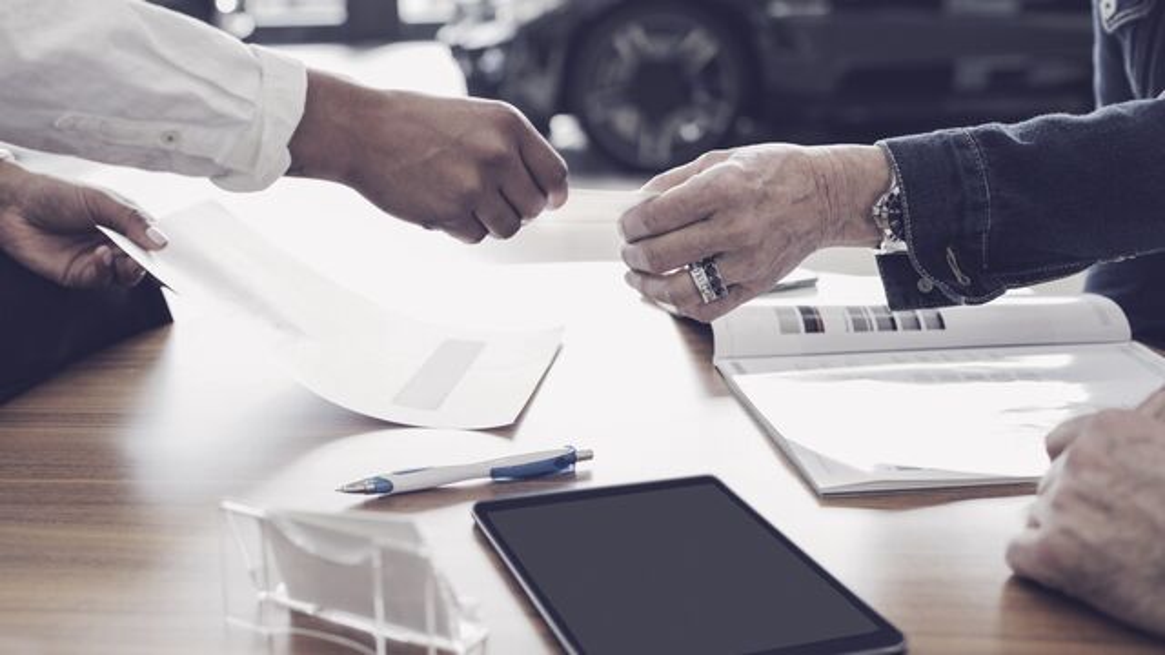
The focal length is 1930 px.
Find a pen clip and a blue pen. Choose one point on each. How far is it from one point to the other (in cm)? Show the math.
Pen clip: pixel (537, 468), depth ≈ 97.0 cm
Blue pen: pixel (474, 472), depth ≈ 96.1 cm
Offset across the image ≈ 3.1 cm
Depth offset = 97.0 - 96.1 = 0.9 cm
Total distance = √(offset across the image² + depth offset²) = √(3.1² + 0.9²) = 3.2 cm
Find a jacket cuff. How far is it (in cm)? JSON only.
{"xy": [942, 221], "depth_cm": 109.9}
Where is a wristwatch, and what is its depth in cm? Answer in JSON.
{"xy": [891, 215], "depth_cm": 111.7}
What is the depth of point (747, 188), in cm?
110.6
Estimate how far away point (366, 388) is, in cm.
108.8
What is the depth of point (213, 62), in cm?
109.2
